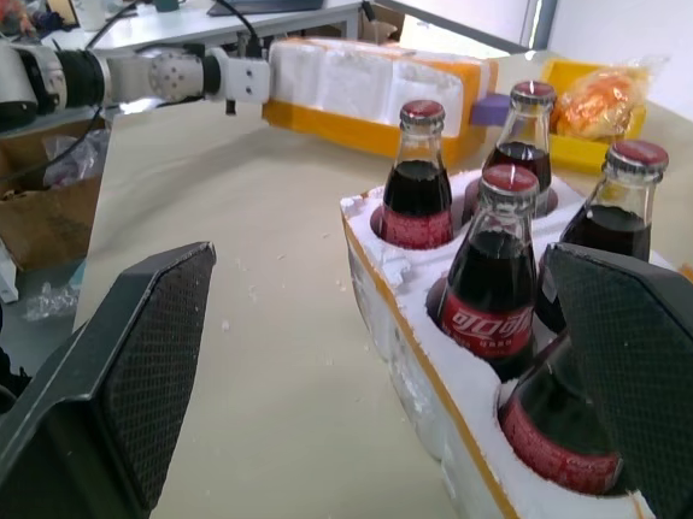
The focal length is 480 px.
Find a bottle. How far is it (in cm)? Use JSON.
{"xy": [480, 305], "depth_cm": 24.8}
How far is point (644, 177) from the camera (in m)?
0.239
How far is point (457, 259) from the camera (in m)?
0.255
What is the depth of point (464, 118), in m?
0.502
